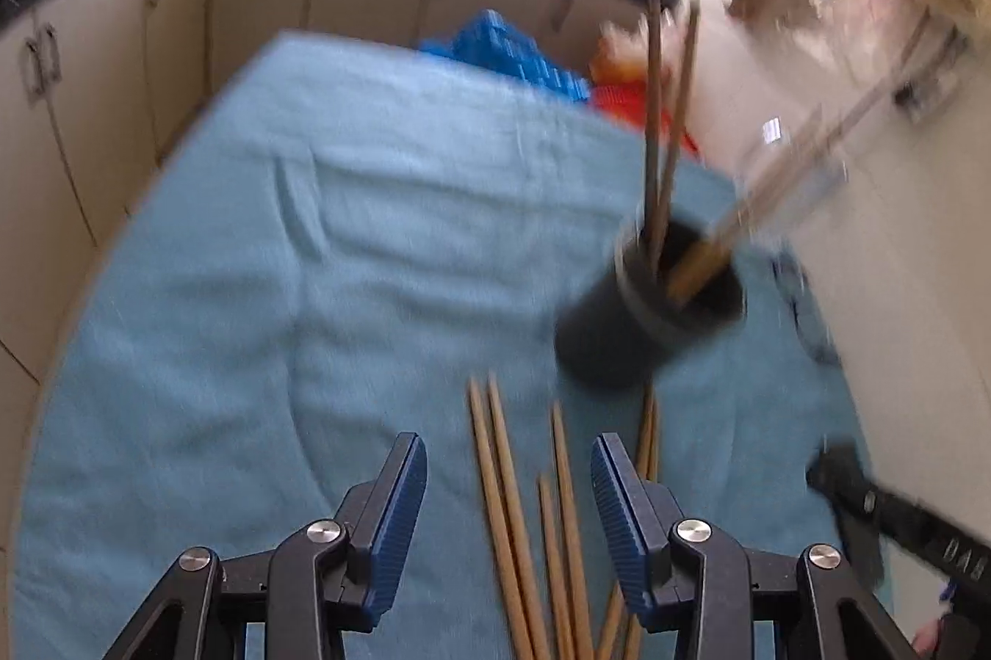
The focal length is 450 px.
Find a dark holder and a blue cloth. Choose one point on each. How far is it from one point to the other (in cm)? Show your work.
Dark holder: at (625, 327), depth: about 23.3 cm
Blue cloth: at (372, 227), depth: about 28.9 cm
Gap across the image: about 16.7 cm
Depth gap = 28.9 - 23.3 = 5.6 cm
Distance = sqrt(gap across the image^2 + depth gap^2) = sqrt(16.7^2 + 5.6^2) = 17.6 cm
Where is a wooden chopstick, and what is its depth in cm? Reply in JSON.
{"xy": [507, 575], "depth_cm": 19.9}
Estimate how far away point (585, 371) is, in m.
0.272
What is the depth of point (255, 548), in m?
0.164
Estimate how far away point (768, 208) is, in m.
0.230
